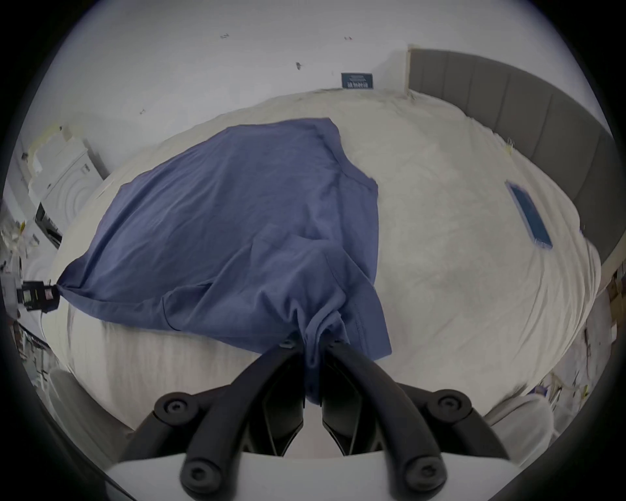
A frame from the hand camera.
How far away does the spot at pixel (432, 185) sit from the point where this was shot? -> About 8.9 inches
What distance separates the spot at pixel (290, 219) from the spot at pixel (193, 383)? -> About 7.9 inches
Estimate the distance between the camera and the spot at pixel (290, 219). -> About 8.0 inches
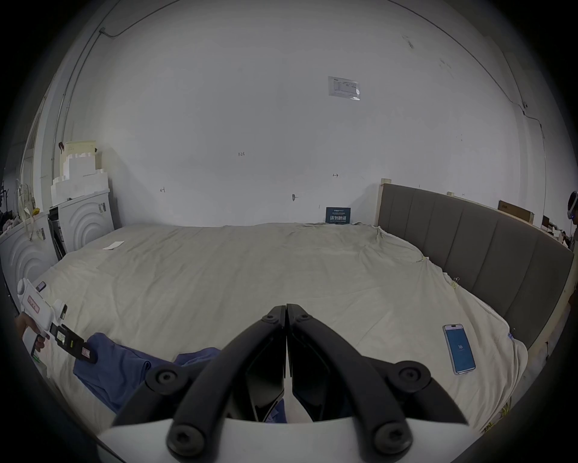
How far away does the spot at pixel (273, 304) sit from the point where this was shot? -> About 16.7 inches
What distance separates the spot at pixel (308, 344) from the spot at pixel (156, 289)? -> About 22.3 inches
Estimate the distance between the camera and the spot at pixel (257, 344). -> About 2.5 inches
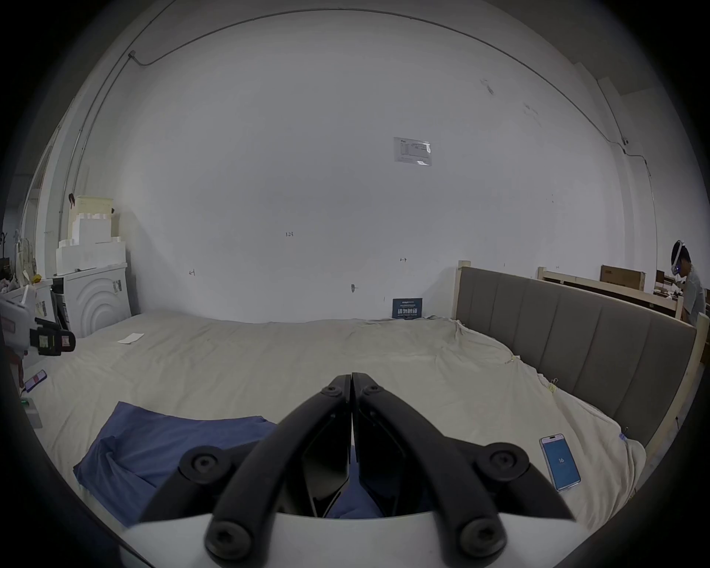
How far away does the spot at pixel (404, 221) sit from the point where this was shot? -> About 42.4 inches
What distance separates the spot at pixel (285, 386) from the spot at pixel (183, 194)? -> About 50.4 inches
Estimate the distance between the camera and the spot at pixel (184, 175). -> About 35.9 inches
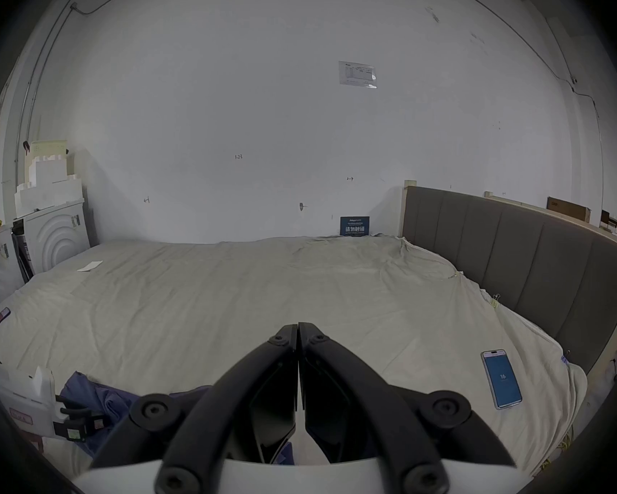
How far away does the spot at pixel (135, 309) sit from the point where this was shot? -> About 17.1 inches
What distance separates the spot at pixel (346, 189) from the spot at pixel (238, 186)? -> About 23.4 inches
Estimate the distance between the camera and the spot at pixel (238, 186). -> About 40.8 inches
